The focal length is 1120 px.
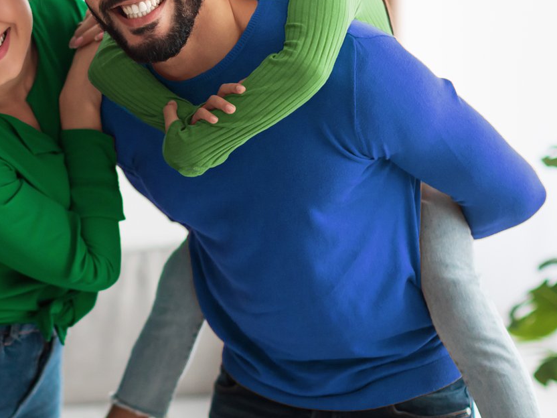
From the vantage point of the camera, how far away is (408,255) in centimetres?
143

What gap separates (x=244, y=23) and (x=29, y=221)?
1.18 ft

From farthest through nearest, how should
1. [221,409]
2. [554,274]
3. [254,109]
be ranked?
[554,274] → [221,409] → [254,109]

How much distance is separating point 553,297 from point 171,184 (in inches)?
53.5

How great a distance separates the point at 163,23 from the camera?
1292mm

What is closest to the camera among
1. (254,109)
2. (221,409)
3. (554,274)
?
(254,109)

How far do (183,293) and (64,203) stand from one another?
249 millimetres

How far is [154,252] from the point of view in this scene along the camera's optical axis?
115 inches

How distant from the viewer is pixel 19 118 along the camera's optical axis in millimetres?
1446

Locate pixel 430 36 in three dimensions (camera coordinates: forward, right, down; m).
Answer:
(5.49, 0.72, -0.83)

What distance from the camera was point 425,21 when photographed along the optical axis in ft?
18.1

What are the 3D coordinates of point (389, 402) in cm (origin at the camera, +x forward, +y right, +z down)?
(146, 14, 25)

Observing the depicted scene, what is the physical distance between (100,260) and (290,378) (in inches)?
11.6

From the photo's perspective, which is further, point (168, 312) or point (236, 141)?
point (168, 312)

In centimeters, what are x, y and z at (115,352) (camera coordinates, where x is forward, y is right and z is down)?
(280, -41, 36)

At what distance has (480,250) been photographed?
514 centimetres

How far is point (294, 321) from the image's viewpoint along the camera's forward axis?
1.42m

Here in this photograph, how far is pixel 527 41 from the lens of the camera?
473 cm

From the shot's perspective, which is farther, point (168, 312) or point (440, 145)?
point (168, 312)

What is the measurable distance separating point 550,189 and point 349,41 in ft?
11.1

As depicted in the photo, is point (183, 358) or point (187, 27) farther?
point (183, 358)

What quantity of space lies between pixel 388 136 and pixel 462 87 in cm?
410

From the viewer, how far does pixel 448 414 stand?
4.85 feet
